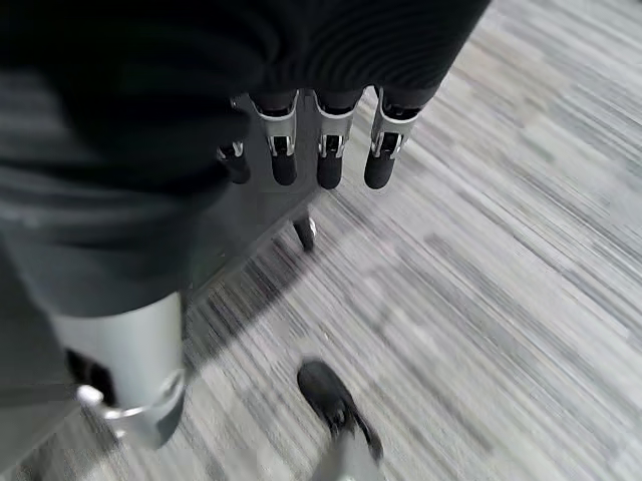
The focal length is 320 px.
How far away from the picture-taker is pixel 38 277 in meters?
0.066

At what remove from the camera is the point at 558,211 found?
595 mm

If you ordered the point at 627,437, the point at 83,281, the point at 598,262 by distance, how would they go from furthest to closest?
the point at 598,262 → the point at 627,437 → the point at 83,281

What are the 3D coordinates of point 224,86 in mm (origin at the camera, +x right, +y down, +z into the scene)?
(-16, -32, 60)

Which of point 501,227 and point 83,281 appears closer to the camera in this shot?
point 83,281

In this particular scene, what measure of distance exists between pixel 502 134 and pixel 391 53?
2.466 feet

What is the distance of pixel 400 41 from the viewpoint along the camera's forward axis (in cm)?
6.3

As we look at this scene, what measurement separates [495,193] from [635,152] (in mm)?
292

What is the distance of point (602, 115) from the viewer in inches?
25.77

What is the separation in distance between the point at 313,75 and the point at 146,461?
0.662 meters

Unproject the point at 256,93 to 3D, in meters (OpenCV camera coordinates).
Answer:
(-0.012, -0.038, 0.074)

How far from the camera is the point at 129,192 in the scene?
60 mm

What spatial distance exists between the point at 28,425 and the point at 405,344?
20.29 inches

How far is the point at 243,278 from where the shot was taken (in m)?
0.624

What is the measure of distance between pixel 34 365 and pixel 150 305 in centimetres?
28.8

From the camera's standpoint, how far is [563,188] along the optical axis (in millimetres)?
610

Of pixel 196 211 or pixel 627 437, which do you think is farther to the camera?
pixel 627 437

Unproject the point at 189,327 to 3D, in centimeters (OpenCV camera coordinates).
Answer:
(-22.4, 13.7, 60.2)

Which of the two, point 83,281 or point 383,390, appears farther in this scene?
point 383,390

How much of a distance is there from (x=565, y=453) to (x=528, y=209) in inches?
16.13

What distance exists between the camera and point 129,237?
6.6cm

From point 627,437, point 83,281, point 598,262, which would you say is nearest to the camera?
point 83,281

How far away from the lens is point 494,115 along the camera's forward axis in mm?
689
